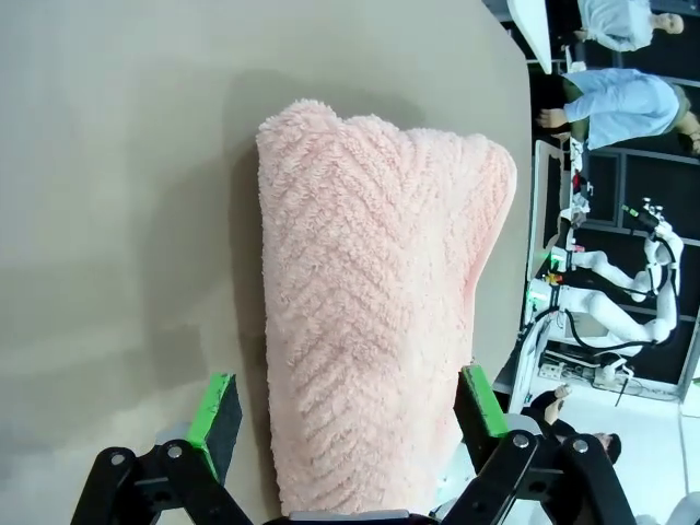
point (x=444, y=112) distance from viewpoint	33.0 cm.
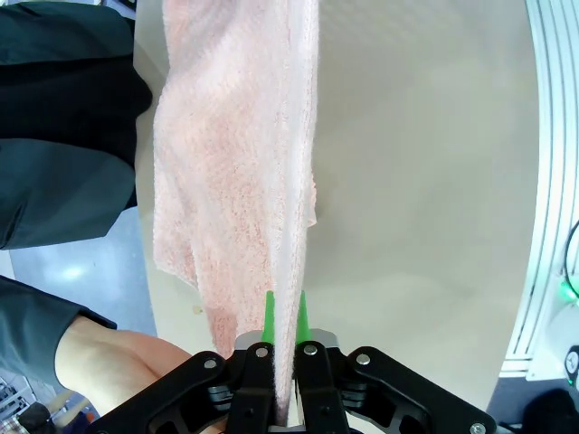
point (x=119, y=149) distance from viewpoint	46.3 cm.
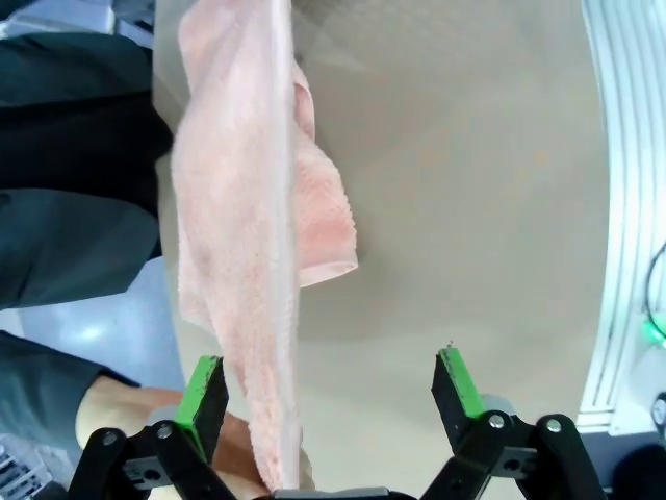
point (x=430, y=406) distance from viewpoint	45.2 cm.
